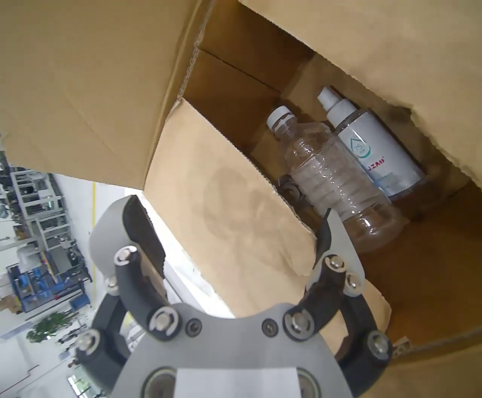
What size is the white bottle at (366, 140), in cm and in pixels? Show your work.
Real size ≈ 14.0 cm
Edges: (322, 90), (411, 191)
Size in pixels = √((411 - 322)² + (191 - 90)²) = 135 px
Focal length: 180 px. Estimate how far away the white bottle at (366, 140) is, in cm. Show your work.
Distance = focal length × real size / size in pixels = 180 × 14.0 / 135 = 18.7 cm
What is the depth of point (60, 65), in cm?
11.1
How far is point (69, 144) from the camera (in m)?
0.145
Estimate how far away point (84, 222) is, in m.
3.132
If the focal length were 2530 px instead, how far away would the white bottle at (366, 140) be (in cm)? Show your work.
Distance = focal length × real size / size in pixels = 2530 × 14.0 / 135 = 262.4 cm
